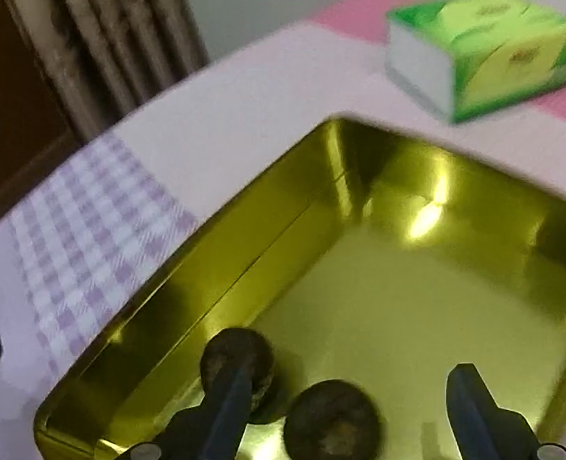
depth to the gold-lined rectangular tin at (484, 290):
194 millimetres
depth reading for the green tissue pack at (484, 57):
248 millimetres
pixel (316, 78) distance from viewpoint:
366 millimetres
